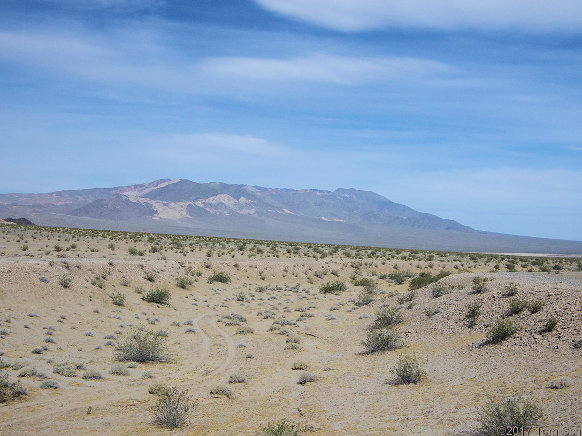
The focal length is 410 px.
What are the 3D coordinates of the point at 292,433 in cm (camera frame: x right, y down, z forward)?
(2, 411, 786)

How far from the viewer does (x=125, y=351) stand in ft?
44.9

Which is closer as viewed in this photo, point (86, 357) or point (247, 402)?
point (247, 402)

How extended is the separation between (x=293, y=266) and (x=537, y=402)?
32506 millimetres

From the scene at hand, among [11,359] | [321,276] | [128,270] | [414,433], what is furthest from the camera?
[321,276]

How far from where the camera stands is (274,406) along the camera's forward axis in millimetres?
10224

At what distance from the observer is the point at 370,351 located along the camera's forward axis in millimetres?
14406

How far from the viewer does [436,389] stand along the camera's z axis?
10017mm

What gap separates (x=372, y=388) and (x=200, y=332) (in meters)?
10.1

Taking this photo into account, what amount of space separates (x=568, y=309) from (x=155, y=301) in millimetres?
19442

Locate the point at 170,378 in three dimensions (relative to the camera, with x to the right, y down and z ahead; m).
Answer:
(-3.56, 4.75, 12.11)

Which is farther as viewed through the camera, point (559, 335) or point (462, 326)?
point (462, 326)

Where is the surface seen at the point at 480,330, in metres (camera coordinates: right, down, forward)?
(6.06, 3.62, 13.42)

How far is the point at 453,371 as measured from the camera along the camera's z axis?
11.1 meters

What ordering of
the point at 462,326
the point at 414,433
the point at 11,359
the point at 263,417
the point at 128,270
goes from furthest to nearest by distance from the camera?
the point at 128,270 > the point at 462,326 > the point at 11,359 > the point at 263,417 > the point at 414,433

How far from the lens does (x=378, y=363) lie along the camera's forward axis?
42.9ft

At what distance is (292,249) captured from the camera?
59741 millimetres

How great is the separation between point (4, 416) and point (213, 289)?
20898 millimetres

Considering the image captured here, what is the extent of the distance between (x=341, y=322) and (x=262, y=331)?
3.78 m

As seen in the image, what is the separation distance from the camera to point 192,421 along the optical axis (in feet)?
30.1

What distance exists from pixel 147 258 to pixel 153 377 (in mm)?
24180

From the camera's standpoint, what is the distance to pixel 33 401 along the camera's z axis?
9.52 m

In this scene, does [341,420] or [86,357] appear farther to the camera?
[86,357]
